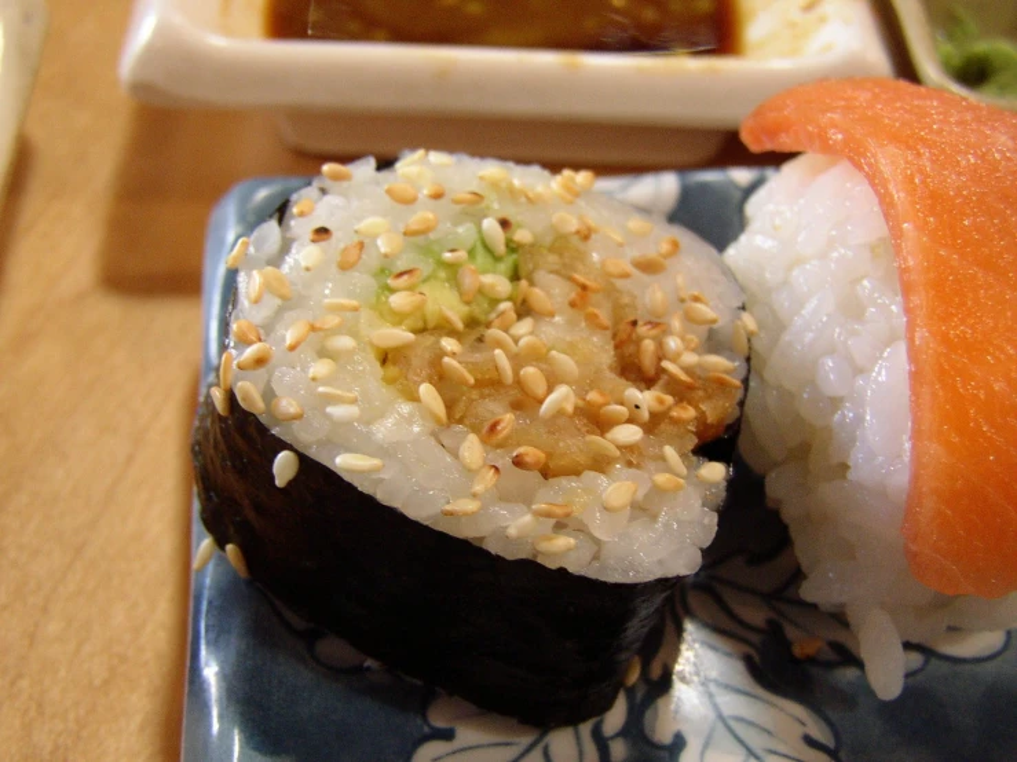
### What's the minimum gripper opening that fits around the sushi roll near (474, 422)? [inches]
~1.7 inches

